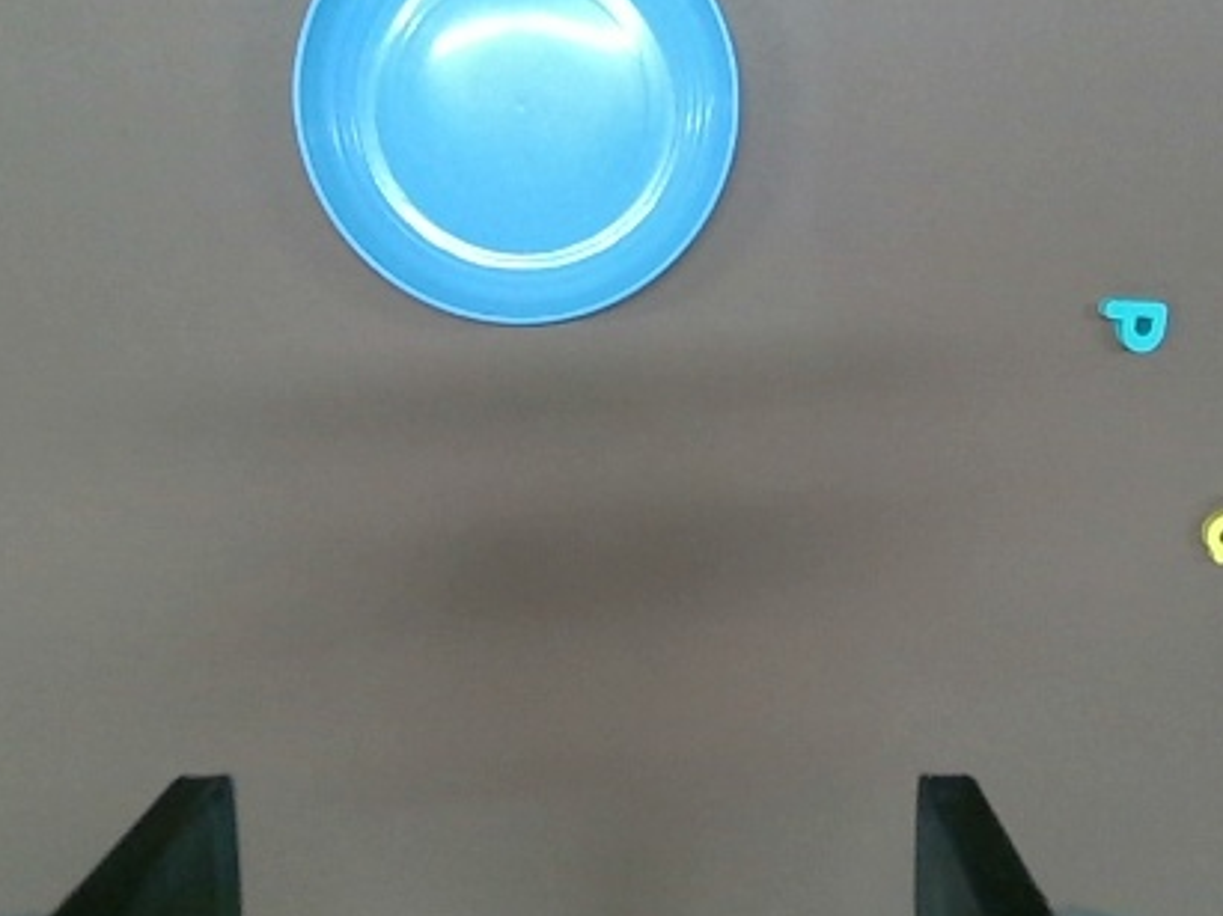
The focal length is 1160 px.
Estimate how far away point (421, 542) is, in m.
0.57
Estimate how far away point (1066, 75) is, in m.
0.54
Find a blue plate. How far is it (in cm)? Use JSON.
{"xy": [513, 75], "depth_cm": 53.0}
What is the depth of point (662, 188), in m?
0.54
